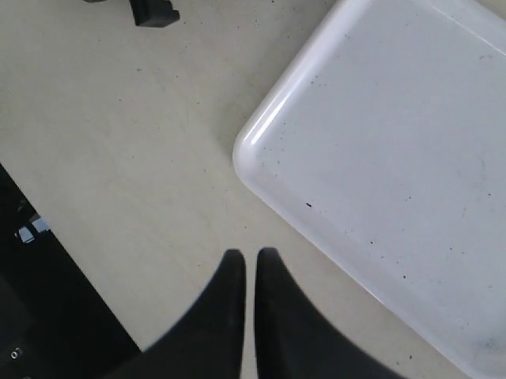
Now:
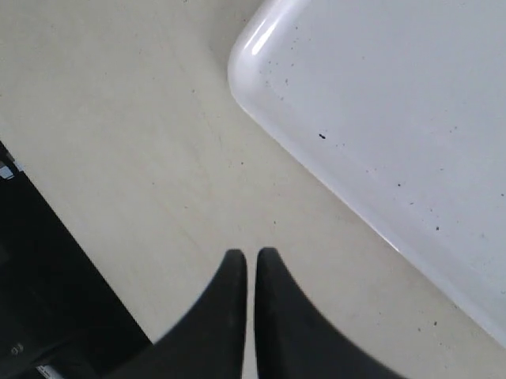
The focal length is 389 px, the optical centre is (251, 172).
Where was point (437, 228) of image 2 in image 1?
[404, 277]
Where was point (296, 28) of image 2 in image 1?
[284, 123]
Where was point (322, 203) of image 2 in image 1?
[311, 258]
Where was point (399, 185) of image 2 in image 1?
[371, 242]
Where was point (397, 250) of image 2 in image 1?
[374, 296]
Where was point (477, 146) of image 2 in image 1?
[427, 211]
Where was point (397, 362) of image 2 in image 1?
out of view
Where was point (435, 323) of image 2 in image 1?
[410, 356]
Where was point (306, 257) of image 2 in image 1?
hidden
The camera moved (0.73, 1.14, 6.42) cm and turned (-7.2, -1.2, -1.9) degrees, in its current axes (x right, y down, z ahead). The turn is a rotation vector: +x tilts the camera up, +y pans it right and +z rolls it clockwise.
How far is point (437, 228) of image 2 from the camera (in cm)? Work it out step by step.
Match in image 1: (404, 277)
Lens distortion: small
Without the rotation = (404, 277) rotated by (7.2, 1.2, 1.9) degrees = (407, 232)
Shift in x = 407 - 437 = -30 px
Pixels from centre = 407 - 251 = 156 px
Depth = (focal length · move right - pixels from centre · move ahead) / shift = (389 · 0.73 - 156 · 6.42) / (-30) = (283.97 - 1001.52) / (-30) = -717.55 / (-30) = 23.9 cm
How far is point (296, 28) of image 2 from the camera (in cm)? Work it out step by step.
Match in image 1: (284, 123)
Lens distortion: small
Without the rotation = (284, 123) rotated by (7.2, 1.2, 1.9) degrees = (296, 73)
Shift in y = 73 - 28 = 45 px
Pixels from centre = 73 - 172 = -99 px
Depth = (focal length · move down - pixels from centre · move ahead) / shift = (389 · 1.14 - (-99) · 6.42) / 45 = (443.46 - (-635.58)) / 45 = 1079.04 / 45 = 24.0 cm
